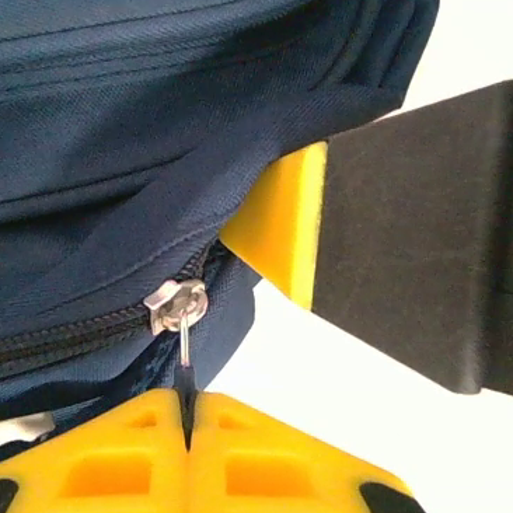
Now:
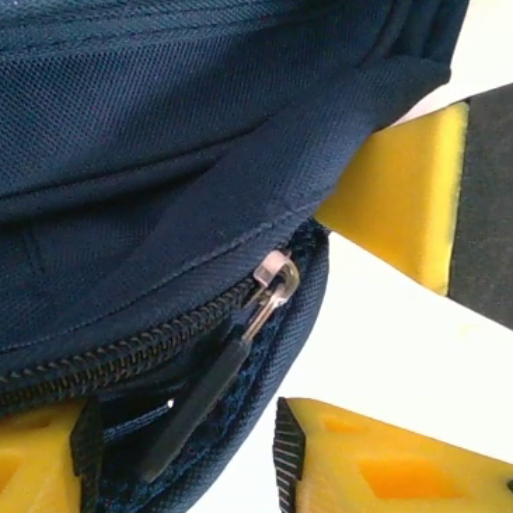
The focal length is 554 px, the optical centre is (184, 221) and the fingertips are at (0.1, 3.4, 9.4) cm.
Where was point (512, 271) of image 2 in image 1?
[363, 290]
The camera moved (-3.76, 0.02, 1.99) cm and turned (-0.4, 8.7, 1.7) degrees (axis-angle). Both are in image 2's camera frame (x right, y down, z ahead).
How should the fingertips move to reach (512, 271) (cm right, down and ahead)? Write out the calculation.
In image 1: (363, 290)
Lens distortion: small
With the camera's turn undone = (363, 290) rotated by (0.4, -8.7, -1.7) degrees = (276, 280)
Shift in x = 276 - 512 = -236 px
Pixels from centre = 276 - 184 = 92 px
Depth = (focal length · move right - pixels from centre · move ahead) / shift = (554 · (-3.76) - 92 · 1.99) / (-236) = (-2083.04 - 183.08) / (-236) = -2266.12 / (-236) = 9.6 cm
Right of the camera = (x - centre x) · depth / focal length = (512 - 184) · 9.6 / 554 = 5.7 cm
Down from the camera = (y - centre y) · depth / focal length = (271 - 221) · 9.6 / 554 = 0.9 cm
From the fingertips = (right, down, depth) - fingertips = (5.7, 0.9, 9.6) - (0.1, 3.4, 9.4) = (5.6, -2.5, 0.2) cm
Is that point where the fingertips would close? no
